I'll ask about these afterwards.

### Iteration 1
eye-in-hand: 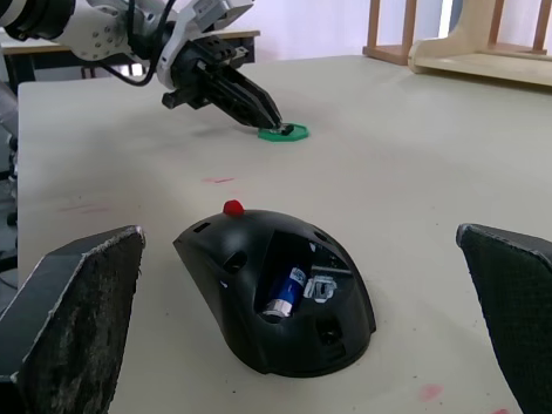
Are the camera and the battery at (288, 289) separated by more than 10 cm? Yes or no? Yes.
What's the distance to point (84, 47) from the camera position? 41.6 cm.
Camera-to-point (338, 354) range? 16.8 cm.

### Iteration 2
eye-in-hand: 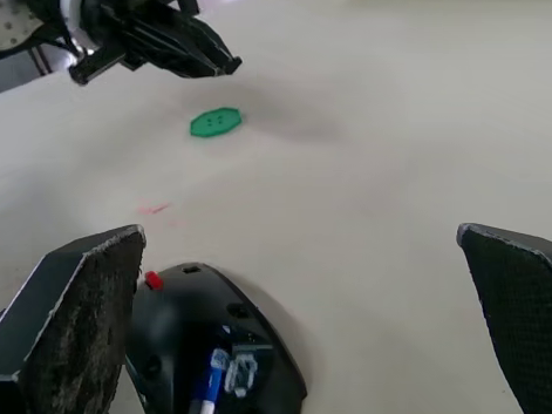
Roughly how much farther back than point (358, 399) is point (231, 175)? 15.4 cm.
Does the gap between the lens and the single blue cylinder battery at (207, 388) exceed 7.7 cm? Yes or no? Yes.

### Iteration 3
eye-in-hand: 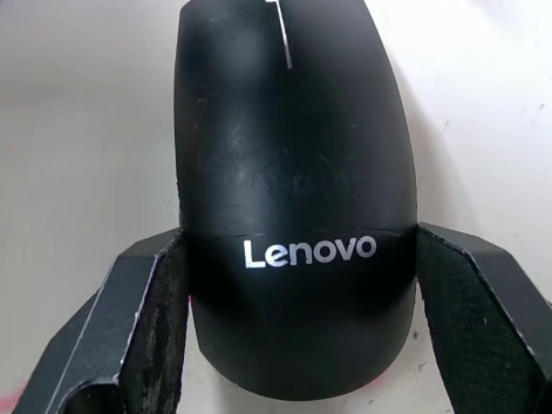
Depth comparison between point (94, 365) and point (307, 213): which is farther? Point (307, 213).
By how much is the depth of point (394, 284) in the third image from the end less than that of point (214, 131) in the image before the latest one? 17.0 cm.
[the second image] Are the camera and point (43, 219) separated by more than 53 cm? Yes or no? No.
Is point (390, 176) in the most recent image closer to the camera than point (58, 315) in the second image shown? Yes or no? No.
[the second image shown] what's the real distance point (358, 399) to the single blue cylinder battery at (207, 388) 5.9 cm.
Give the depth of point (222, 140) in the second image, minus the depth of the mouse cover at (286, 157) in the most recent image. 29.3 cm.
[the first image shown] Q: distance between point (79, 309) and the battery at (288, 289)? 11.8 cm.
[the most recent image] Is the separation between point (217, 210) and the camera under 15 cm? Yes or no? Yes.
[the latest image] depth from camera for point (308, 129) 9.5 cm.
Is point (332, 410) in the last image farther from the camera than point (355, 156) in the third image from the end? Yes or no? No.
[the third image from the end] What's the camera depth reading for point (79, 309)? 6.8 cm.
